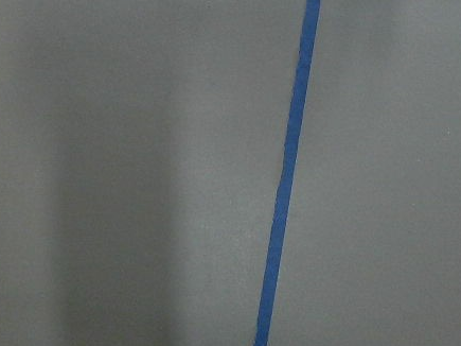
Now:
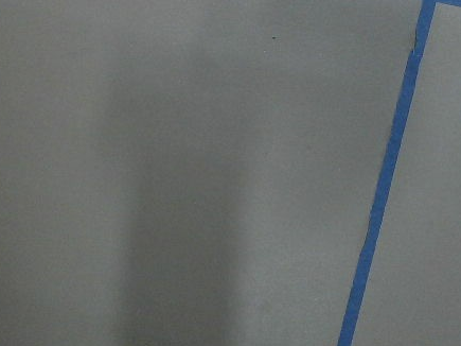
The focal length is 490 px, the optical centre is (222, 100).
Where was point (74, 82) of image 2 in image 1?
out of view
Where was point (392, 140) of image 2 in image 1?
[301, 65]
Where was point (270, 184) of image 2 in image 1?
[176, 127]
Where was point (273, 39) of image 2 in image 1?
out of view
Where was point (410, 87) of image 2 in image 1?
[315, 5]
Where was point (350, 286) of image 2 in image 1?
[270, 223]
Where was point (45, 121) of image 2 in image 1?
out of view
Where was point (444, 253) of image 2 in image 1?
[364, 177]
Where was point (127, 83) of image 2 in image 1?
[3, 32]
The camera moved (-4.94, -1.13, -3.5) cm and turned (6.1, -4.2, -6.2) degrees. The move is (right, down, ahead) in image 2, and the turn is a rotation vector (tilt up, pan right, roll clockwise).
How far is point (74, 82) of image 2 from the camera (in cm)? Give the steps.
Match in image 1: out of view, so can't triangulate
Depth ≈ 40.8 cm
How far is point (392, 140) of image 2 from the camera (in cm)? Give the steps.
Match in image 1: (301, 65)
Lens distortion: small
Corrected for the turn = (301, 65) rotated by (-6.1, 4.2, 6.2) degrees = (339, 128)
Disparity in x = 339 - 392 = -53 px
Pixels from centre = 339 - 222 = 117 px
Depth = (focal length · move right - pixels from centre · move ahead) / disparity = (490 · (-4.94) - 117 · (-3.5)) / (-53) = (-2420.6 - (-409.5)) / (-53) = -2011.1 / (-53) = 37.9 cm
